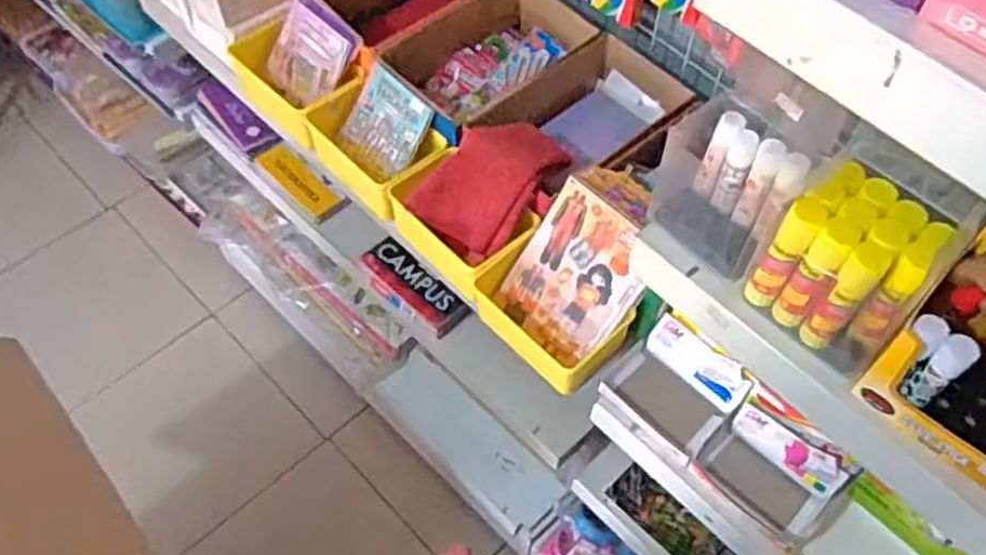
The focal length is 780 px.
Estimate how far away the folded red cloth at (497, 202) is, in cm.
87.4
